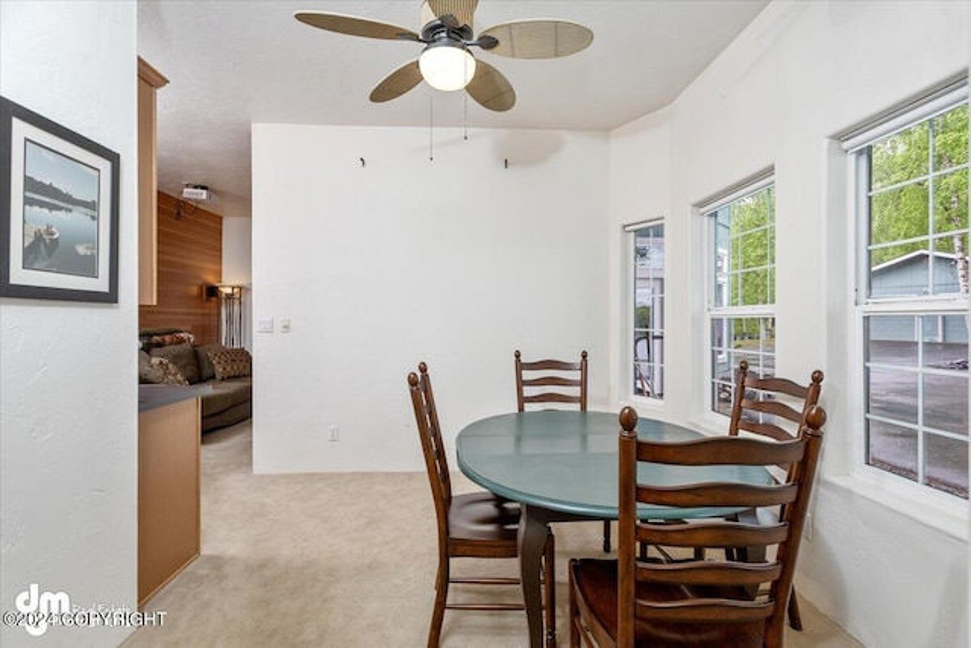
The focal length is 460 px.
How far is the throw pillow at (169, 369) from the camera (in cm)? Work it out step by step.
Endpoints: (151, 357), (189, 383)
Physical size ≈ 41.9 cm
Size in the image = √((189 - 151)² + (383 - 357)²) = 46 px
Depth = focal length · physical size / size in the image = 460 · 41.9 / 46 = 419.0 cm
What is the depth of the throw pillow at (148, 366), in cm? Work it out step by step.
Endpoints: (142, 350), (142, 383)
Physical size ≈ 27.9 cm
Size in the image = 383 - 350 = 33 px
Depth = focal length · physical size / size in the image = 460 · 27.9 / 33 = 388.9 cm
